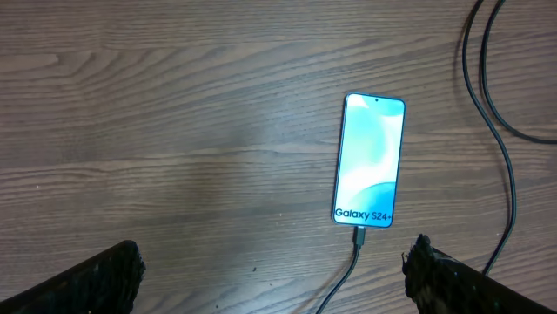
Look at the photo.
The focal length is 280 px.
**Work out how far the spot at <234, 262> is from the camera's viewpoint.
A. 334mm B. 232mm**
A.

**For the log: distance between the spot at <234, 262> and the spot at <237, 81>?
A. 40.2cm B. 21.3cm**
B.

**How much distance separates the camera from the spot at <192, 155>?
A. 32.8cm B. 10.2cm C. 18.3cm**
A.

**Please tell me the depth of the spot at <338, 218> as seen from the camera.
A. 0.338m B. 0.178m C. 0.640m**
A.

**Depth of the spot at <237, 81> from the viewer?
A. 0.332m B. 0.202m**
A.

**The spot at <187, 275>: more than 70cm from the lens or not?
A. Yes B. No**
B.

